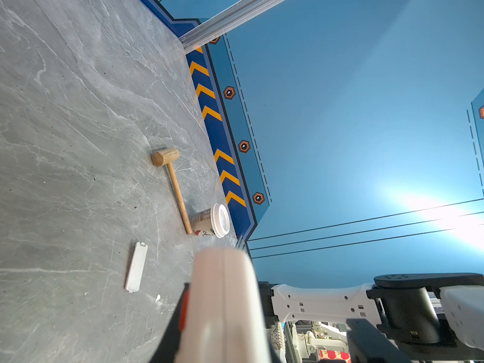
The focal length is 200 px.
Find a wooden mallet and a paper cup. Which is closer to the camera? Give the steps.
Wooden mallet: at (164, 156), depth ≈ 39.2 cm
Paper cup: at (210, 222), depth ≈ 44.0 cm
Comparison: 39.2 < 44.0
Closer: wooden mallet
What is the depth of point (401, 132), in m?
0.63
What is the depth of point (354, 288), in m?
0.36
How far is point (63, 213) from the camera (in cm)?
22.5
